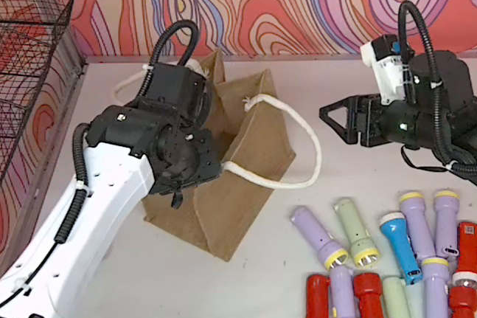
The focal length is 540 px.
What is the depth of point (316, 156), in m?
0.840
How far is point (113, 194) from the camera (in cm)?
49.5
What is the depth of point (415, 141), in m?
0.686
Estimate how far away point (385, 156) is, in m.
0.733
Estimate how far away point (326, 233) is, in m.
0.927
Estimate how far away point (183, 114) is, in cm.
63.9
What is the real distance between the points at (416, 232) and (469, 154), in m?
0.364
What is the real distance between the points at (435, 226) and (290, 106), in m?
0.342
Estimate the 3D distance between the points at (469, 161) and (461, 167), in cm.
1.2
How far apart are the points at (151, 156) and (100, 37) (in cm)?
77.6
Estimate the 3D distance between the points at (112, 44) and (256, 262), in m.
0.630
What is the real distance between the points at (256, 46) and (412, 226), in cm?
55.7
